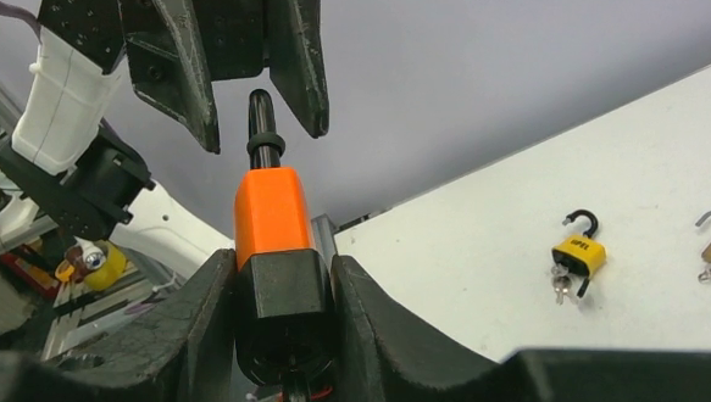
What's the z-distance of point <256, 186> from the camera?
130 mm or so.
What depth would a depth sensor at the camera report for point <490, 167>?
836 mm or so.
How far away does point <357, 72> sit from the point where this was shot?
Close to 756 mm.
